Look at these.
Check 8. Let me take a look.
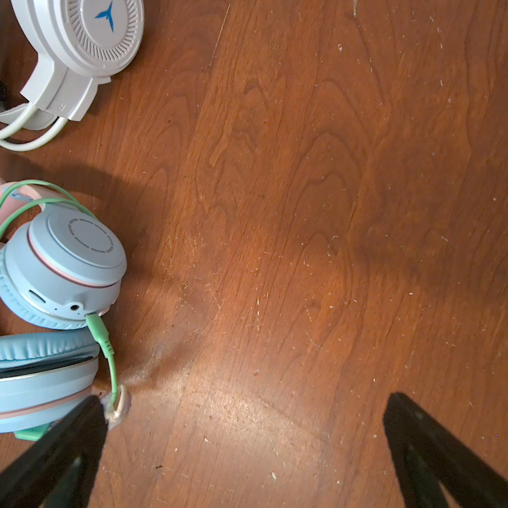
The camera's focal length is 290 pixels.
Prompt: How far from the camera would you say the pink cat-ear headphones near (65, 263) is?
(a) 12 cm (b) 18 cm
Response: b

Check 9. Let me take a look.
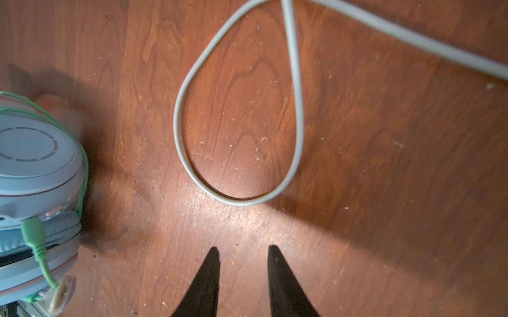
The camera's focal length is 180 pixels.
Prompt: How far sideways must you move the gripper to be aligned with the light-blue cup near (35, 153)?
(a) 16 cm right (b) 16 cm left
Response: b

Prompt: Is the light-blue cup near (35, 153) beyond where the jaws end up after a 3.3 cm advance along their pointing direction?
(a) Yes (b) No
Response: a

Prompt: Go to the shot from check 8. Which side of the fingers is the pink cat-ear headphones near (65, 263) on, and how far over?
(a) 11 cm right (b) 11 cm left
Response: b

